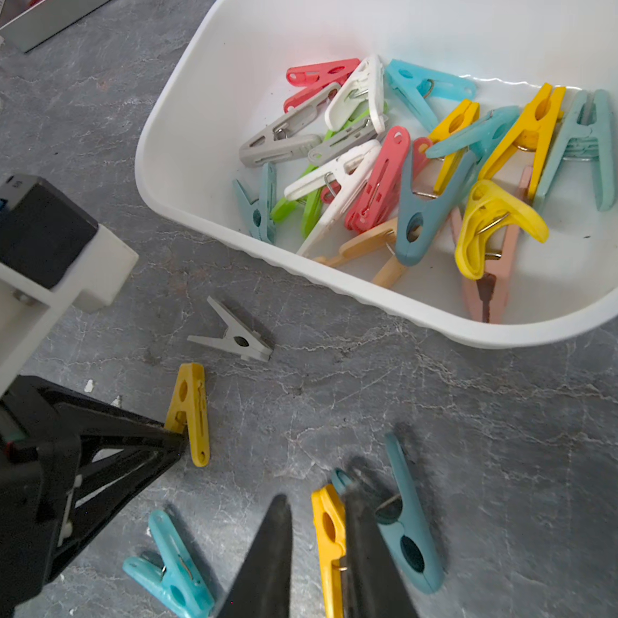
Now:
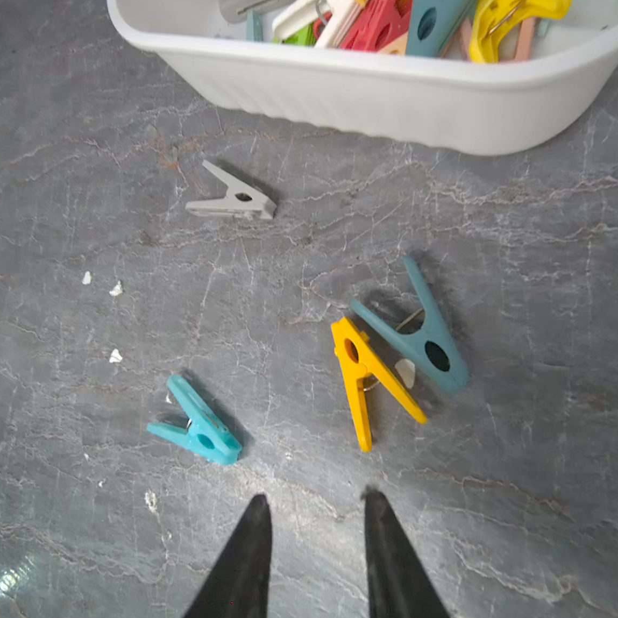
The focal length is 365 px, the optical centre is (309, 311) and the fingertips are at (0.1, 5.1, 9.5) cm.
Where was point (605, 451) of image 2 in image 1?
out of view
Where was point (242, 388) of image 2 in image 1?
[221, 535]
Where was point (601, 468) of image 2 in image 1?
out of view
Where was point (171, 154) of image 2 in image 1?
[181, 277]
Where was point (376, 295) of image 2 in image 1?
[359, 462]
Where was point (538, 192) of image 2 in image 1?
[521, 386]
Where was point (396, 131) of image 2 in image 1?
[386, 311]
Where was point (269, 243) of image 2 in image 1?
[262, 386]
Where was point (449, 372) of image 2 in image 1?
[423, 574]
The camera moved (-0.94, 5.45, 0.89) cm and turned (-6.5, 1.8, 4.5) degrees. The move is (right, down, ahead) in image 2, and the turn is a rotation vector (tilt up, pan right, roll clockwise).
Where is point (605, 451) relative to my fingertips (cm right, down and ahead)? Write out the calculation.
Same point in image 1: out of view, so can't triangulate
Depth ≈ 13.8 cm
Right of the camera ≈ 11.2 cm
Down from the camera ≈ 5.0 cm
Offset = (right, down, depth) − fingertips = (11.2, 5.0, 13.8) − (0.1, 5.1, 9.5) = (11.1, -0.1, 4.3) cm
Is that point where the fingertips would close? no
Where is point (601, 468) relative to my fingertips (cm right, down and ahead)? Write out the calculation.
Same point in image 1: out of view, so can't triangulate
Depth ≈ 13.8 cm
Right of the camera ≈ 11.0 cm
Down from the camera ≈ 5.6 cm
Offset = (right, down, depth) − fingertips = (11.0, 5.6, 13.8) − (0.1, 5.1, 9.5) = (10.9, 0.5, 4.3) cm
Is that point where the fingertips would close? no
